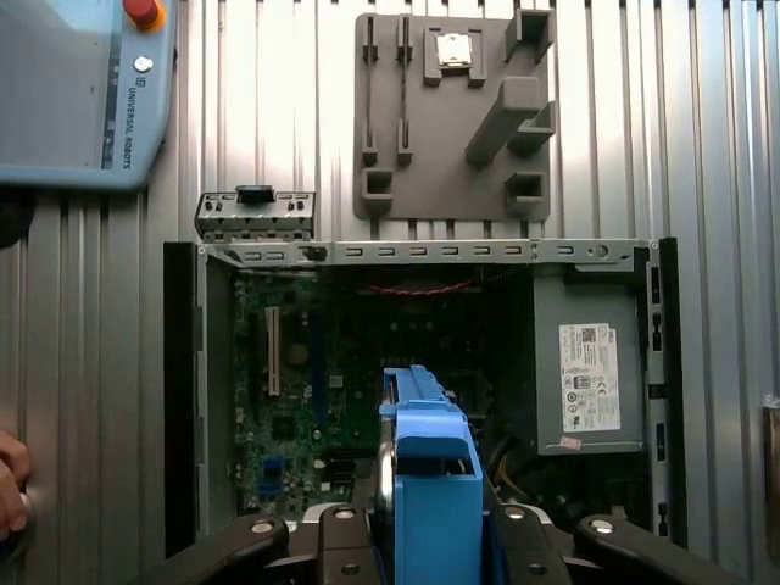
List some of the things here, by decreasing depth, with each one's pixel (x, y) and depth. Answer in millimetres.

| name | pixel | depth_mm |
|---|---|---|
| silver CPU chip | [453, 49] | 498 |
| green motherboard | [313, 349] | 476 |
| metal bracket with black latch | [248, 212] | 366 |

